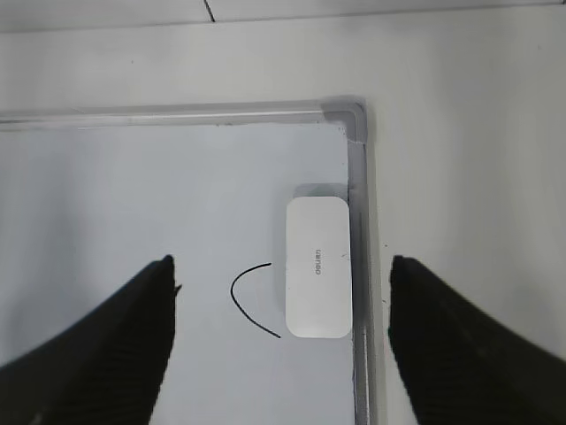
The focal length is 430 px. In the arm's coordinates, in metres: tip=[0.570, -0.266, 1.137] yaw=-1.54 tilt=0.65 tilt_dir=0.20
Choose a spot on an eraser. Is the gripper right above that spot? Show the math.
Eraser: at (317, 266)
Spot straight below the gripper: (313, 289)
Gap right in the image ≈ 0.005 m
Gap up in the image ≈ 0.021 m
Image right, in the arm's axes = (cos(yaw), sin(yaw)) = (cos(-1.54), sin(-1.54)) = (0.031, -1.000)
Image up, in the arm's axes = (-sin(yaw), cos(yaw)) = (1.000, 0.031)
Move = gap right × image right + gap up × image up = 0.005 × (0.031, -1.000) + 0.021 × (1.000, 0.031) = (0.021, -0.004) m
Target = tip + move = (0.570, -0.266) + (0.021, -0.004) = (0.591, -0.270) m
Distance to move = √(0.021² + (-0.004)²) = 0.021 m
Lined up (within 0.02 m)? 0.021 ≥ 0.02, so no
